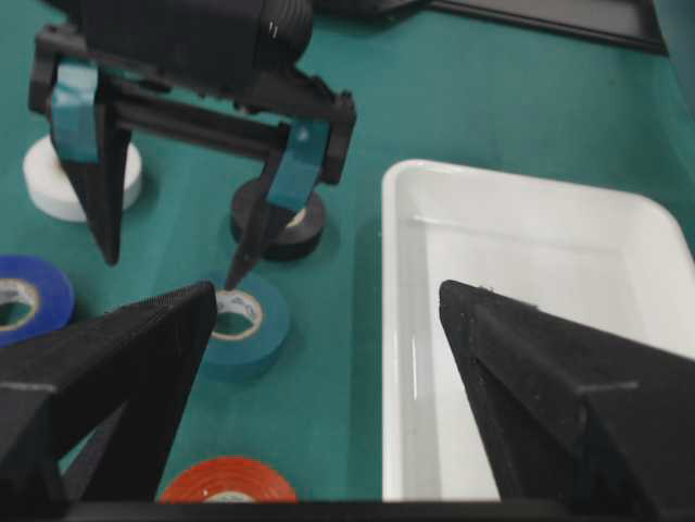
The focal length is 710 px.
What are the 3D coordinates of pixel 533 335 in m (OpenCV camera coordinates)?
(0.029, 0.010, 0.109)

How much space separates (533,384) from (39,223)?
42.1 cm

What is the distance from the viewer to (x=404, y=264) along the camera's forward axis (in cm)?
47.5

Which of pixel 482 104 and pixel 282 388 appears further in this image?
pixel 482 104

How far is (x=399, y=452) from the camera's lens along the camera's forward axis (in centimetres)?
35.0

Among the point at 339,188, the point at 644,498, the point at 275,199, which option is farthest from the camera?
the point at 339,188

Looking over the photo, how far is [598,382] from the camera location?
8.9 cm

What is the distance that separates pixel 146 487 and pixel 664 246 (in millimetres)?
471

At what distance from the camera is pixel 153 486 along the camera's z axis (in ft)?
0.399

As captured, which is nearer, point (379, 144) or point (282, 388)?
point (282, 388)

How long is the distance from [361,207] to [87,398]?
435 millimetres

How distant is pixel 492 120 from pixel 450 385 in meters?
0.289

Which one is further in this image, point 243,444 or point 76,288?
point 76,288

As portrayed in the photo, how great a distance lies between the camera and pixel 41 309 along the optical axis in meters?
0.391

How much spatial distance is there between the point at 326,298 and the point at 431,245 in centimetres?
9.6

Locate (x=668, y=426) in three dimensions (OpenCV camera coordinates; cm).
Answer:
(3.7, 1.8, 7.9)

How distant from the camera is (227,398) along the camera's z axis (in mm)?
397

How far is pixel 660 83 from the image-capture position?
2.390ft

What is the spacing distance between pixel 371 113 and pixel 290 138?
12.19 inches

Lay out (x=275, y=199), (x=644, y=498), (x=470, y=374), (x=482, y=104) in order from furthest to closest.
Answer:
1. (x=482, y=104)
2. (x=275, y=199)
3. (x=470, y=374)
4. (x=644, y=498)

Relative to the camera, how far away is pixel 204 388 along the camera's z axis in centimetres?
39.9

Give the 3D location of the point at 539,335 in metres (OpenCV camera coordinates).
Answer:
(0.030, 0.010, 0.109)

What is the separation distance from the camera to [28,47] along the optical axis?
57.1 cm
